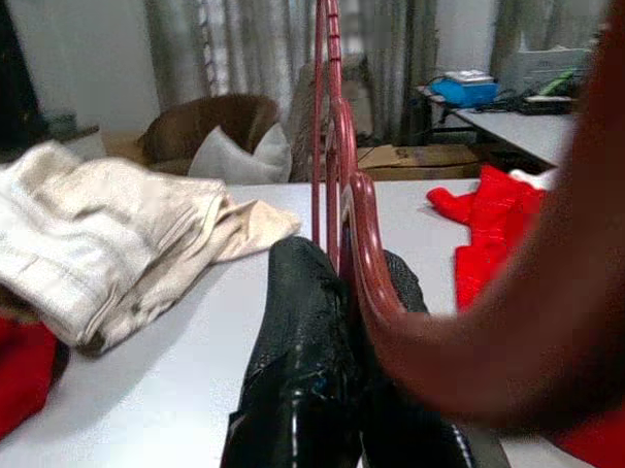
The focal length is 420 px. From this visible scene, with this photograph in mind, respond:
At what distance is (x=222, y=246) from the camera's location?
49.6cm

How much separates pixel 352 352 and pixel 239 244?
0.45m

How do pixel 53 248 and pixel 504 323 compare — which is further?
pixel 53 248

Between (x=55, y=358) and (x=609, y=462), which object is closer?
(x=609, y=462)

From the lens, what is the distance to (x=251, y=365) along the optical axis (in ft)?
0.22

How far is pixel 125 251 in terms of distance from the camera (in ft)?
1.18

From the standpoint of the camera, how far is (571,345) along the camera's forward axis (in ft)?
0.17

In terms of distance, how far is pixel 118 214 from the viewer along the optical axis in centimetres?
37.4

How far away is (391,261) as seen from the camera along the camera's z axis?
82mm

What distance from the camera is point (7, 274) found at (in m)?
0.29

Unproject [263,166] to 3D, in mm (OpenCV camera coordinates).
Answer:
(-152, -208, 1294)

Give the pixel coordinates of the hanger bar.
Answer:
(334, 189)

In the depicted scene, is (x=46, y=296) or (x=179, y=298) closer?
(x=46, y=296)

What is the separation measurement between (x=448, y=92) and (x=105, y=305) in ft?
4.45

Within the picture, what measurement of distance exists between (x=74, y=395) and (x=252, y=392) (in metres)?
0.31

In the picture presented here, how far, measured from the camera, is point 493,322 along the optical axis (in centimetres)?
5.4

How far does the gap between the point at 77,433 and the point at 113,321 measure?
9.4cm

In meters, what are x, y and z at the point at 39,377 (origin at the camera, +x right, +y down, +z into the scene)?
(-0.202, 0.107, 0.310)
